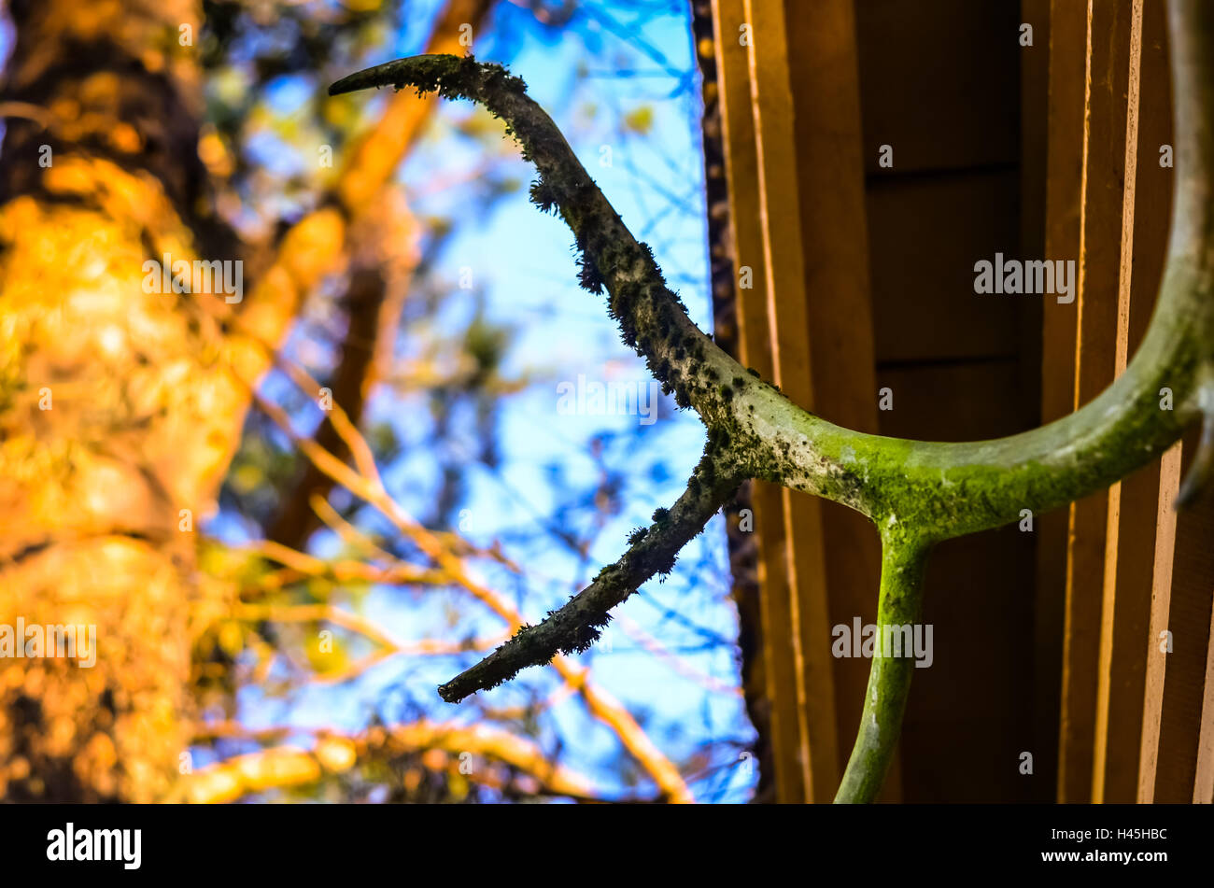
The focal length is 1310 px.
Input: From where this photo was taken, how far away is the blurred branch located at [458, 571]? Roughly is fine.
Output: 2.3 m.
